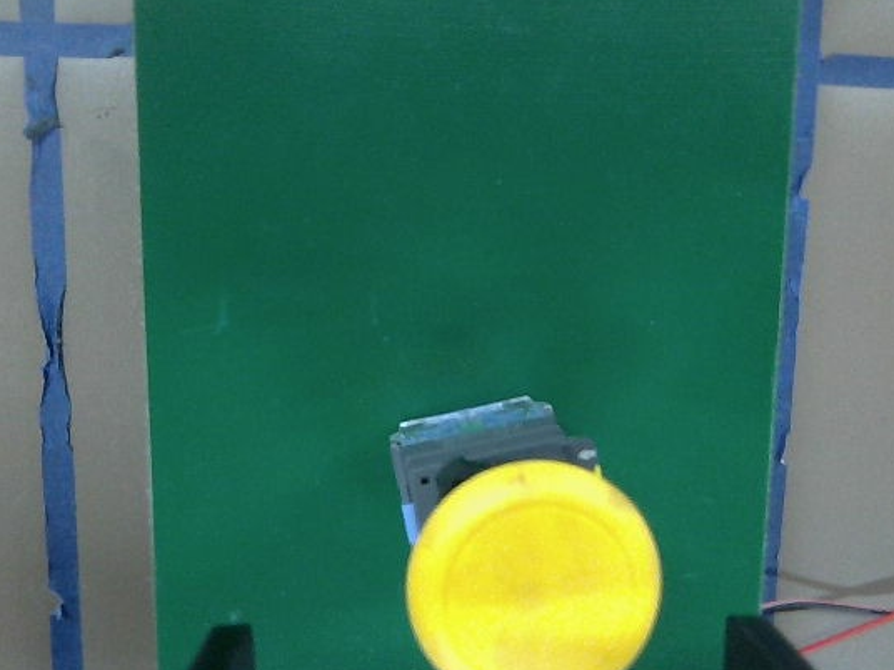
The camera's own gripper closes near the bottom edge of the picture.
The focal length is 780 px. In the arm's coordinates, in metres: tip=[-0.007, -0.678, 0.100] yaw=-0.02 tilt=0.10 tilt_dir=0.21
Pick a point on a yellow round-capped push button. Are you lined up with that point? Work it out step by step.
Yellow round-capped push button: pixel (532, 584)
Spot straight below the gripper: (484, 637)
Gap right in the picture ≈ 0.004 m
Gap up in the picture ≈ 0.023 m
Picture right, in the arm's axes = (cos(yaw), sin(yaw)) = (cos(-0.02), sin(-0.02)) = (1.000, -0.020)
Picture up, in the arm's axes = (-sin(yaw), cos(yaw)) = (0.020, 1.000)
Move = gap right × picture right + gap up × picture up = 0.004 × (1.000, -0.020) + 0.023 × (0.020, 1.000) = (0.004, 0.023) m
Goal = tip + move = (-0.007, -0.678) + (0.004, 0.023) = (-0.003, -0.655) m
Length of the move = √(0.004² + 0.023²) = 0.023 m
Lined up (within 0.02 m)? 0.023 ≥ 0.02, so no
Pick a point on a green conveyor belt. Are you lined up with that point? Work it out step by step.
Green conveyor belt: pixel (459, 210)
Spot straight below the gripper: (484, 637)
Gap right in the picture ≈ -0.001 m
Gap up in the picture ≈ 0.090 m
Picture right, in the arm's axes = (cos(yaw), sin(yaw)) = (cos(-0.02), sin(-0.02)) = (1.000, -0.020)
Picture up, in the arm's axes = (-sin(yaw), cos(yaw)) = (0.020, 1.000)
Move = gap right × picture right + gap up × picture up = -0.001 × (1.000, -0.020) + 0.090 × (0.020, 1.000) = (0.001, 0.090) m
Goal = tip + move = (-0.007, -0.678) + (0.001, 0.090) = (-0.006, -0.588) m
Length of the move = √(0.001² + 0.090²) = 0.090 m
Lined up (within 0.02 m)? 0.090 ≥ 0.02, so no
